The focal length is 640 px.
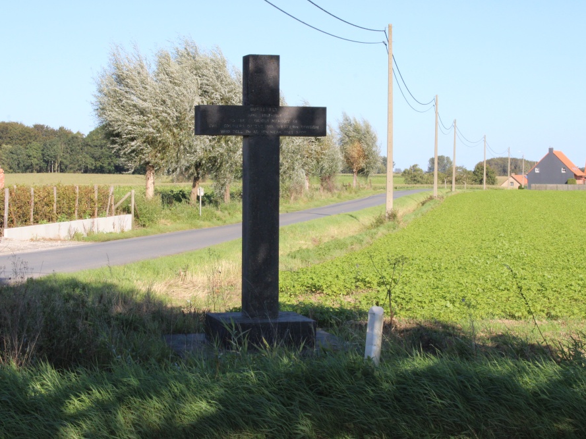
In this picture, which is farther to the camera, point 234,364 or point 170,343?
point 170,343

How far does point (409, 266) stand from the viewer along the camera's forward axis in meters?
14.4

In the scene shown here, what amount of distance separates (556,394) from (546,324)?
496cm

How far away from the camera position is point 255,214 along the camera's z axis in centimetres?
722

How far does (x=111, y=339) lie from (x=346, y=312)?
3.79 m

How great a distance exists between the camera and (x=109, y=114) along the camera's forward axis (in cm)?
3106

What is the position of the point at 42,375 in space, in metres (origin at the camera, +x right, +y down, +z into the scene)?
(-1.88, 1.18, 4.81)

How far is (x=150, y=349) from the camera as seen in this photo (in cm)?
610

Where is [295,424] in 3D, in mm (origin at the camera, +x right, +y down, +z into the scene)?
(17, 1306, 4035)

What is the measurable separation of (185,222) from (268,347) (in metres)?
25.2

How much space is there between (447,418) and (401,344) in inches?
92.8

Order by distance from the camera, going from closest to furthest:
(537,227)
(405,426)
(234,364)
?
(405,426) < (234,364) < (537,227)

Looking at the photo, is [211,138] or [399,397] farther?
[211,138]

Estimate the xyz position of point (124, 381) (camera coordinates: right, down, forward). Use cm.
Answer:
(-122, 118, 463)

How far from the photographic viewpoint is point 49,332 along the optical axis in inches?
248

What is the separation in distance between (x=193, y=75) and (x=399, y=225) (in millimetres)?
14275

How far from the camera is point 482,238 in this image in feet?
72.1

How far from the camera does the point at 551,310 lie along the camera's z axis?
384 inches

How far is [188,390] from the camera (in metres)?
4.44

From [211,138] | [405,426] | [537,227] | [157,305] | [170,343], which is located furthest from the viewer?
[211,138]

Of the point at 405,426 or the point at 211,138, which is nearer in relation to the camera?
the point at 405,426

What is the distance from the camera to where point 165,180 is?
3701cm

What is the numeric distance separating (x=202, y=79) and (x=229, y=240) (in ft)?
49.3
